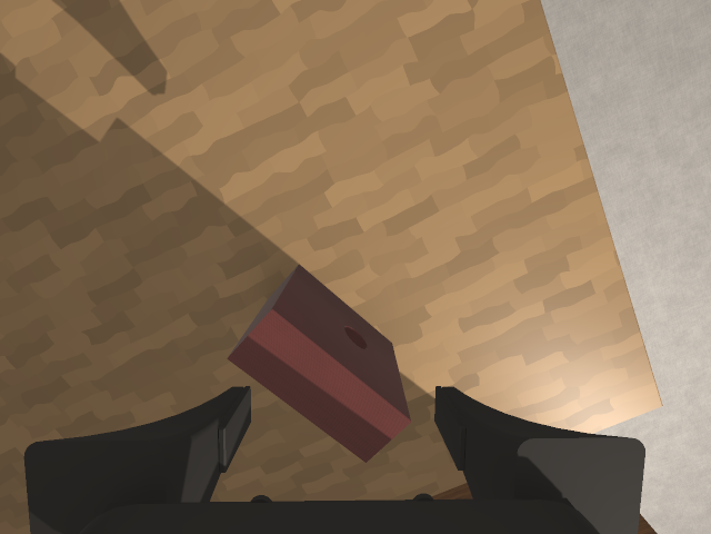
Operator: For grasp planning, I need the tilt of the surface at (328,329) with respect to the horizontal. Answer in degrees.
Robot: Approximately 90°
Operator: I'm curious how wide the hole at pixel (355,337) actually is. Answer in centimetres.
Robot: Approximately 2.0 centimeters
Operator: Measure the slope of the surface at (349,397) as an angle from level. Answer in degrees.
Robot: Approximately 0°
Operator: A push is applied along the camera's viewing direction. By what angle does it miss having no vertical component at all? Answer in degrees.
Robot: Approximately 75°
